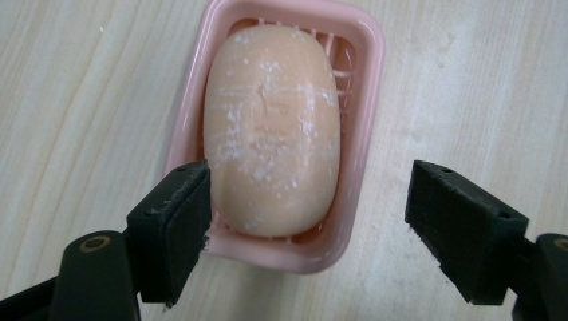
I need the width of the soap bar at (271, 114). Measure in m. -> ~0.056 m
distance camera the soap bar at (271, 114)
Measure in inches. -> ~4.5 in
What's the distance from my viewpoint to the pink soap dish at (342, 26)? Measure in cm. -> ~13.5 cm
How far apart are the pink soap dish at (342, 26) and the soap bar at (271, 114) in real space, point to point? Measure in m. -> ~0.058 m
